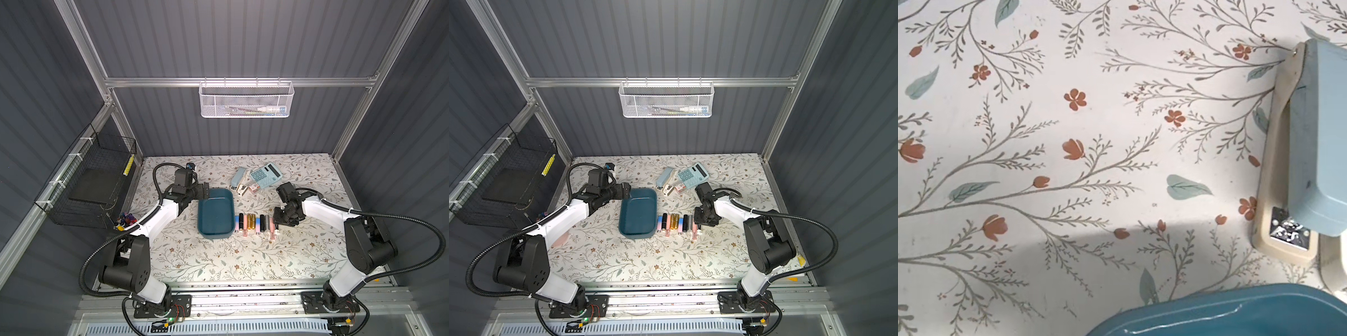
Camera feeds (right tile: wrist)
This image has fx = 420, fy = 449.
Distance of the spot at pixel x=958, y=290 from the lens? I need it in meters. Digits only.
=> 0.231
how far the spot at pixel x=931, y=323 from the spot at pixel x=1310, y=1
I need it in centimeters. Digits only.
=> 39.8
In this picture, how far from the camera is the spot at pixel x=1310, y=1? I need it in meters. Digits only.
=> 0.409
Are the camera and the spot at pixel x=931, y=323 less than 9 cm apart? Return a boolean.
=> false
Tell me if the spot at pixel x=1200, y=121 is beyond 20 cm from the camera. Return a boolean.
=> true
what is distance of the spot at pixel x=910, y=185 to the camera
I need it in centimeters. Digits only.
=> 25.4
